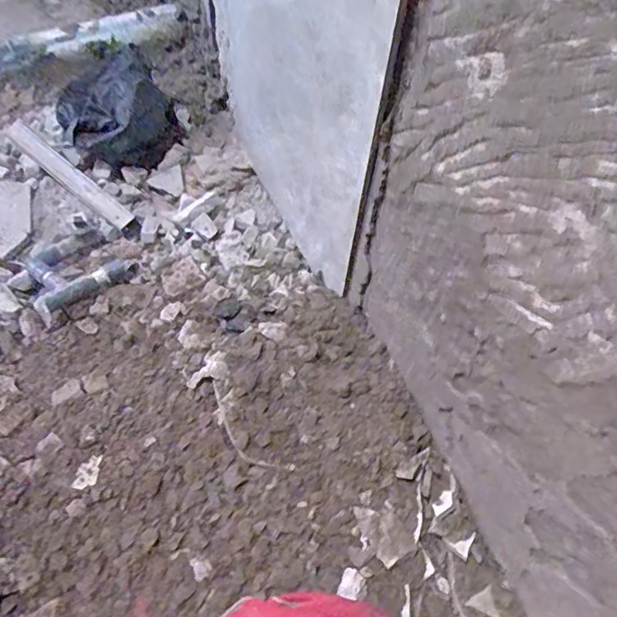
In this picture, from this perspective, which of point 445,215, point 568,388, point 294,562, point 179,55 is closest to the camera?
point 568,388

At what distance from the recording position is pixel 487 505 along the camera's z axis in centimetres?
61.0

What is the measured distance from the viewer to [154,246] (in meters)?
0.95

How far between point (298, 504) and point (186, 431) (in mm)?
186

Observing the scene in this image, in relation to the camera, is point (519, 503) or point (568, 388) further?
point (519, 503)

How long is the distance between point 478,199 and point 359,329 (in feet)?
1.04

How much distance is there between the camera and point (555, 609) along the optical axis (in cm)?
54.8

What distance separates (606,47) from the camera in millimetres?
318

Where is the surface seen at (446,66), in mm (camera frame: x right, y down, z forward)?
(114, -200, 456)

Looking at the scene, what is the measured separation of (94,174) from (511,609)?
0.99m

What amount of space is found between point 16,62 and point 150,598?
1.15m

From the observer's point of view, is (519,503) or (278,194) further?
(278,194)

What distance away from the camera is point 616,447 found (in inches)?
15.56

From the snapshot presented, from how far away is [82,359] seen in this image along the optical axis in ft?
2.69

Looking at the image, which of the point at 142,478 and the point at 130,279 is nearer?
the point at 142,478

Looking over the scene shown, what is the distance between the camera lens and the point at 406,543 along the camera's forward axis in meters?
0.63

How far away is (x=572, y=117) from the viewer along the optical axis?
0.35 meters

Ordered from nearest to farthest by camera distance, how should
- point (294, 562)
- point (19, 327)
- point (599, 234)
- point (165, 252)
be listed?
1. point (599, 234)
2. point (294, 562)
3. point (19, 327)
4. point (165, 252)

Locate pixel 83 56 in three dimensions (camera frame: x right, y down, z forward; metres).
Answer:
(-0.484, -0.540, 1.174)

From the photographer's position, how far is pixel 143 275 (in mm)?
915

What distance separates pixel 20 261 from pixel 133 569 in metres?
0.56

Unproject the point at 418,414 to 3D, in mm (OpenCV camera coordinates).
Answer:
(144, 138, 695)

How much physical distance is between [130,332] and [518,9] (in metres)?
0.68
